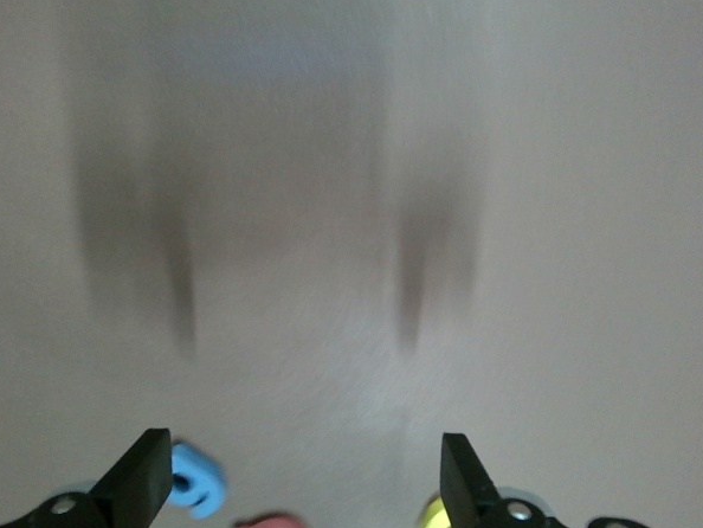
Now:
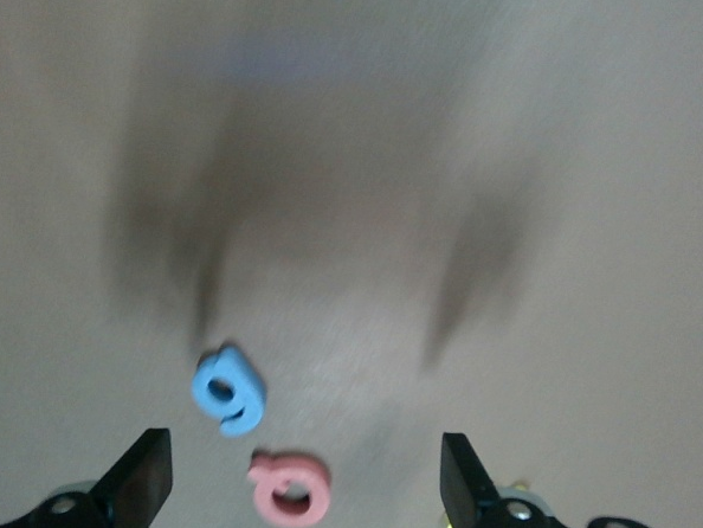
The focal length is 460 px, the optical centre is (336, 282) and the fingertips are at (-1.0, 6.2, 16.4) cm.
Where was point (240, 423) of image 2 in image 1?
[207, 505]
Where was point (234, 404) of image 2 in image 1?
[196, 490]
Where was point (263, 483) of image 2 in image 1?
out of view
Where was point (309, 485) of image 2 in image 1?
out of view
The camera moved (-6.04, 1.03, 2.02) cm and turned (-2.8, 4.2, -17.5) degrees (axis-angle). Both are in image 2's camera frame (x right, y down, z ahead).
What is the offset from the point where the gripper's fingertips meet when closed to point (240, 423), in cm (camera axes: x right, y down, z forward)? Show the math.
Match in image 1: (207, 505)
Lens distortion: small
With the camera's turn undone = (207, 505) rotated by (2.8, -4.2, 17.5) degrees = (114, 430)
Shift in x = 114 − 240 = -126 px
Pixels from centre = 114 − 336 = -222 px
Depth = (focal length × move right − pixels from centre × move ahead) / shift = (460 × (-6.04) − (-222) × 2.02) / (-126) = (-2778.4 − (-448.44)) / (-126) = -2329.96 / (-126) = 18.5 cm
Right of the camera = (x − centre x) × depth / focal length = (240 − 336) × 18.5 / 460 = -3.9 cm
Down from the camera = (y − centre y) × depth / focal length = (423 − 282) × 18.5 / 460 = 5.7 cm
Offset = (right, down, depth) − fingertips = (-3.9, 5.7, 18.5) − (-1.0, 6.2, 16.4) = (-2.9, -0.5, 2.1) cm
Would the fingertips close on that exact spot? no
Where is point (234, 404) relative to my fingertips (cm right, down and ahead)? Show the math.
Match in image 1: (196, 490)
Lens distortion: small
With the camera's turn undone = (196, 490) rotated by (2.8, -4.2, 17.5) degrees = (108, 413)
Shift in x = 108 − 234 = -126 px
Pixels from centre = 108 − 336 = -228 px
Depth = (focal length × move right − pixels from centre × move ahead) / shift = (460 × (-6.04) − (-228) × 2.02) / (-126) = (-2778.4 − (-460.56)) / (-126) = -2317.84 / (-126) = 18.4 cm
Right of the camera = (x − centre x) × depth / focal length = (234 − 336) × 18.4 / 460 = -4.1 cm
Down from the camera = (y − centre y) × depth / focal length = (404 − 282) × 18.4 / 460 = 4.9 cm
Offset = (right, down, depth) − fingertips = (-4.1, 4.9, 18.4) − (-1.0, 6.2, 16.4) = (-3.1, -1.3, 2.0) cm
Would the fingertips close on that exact spot? no
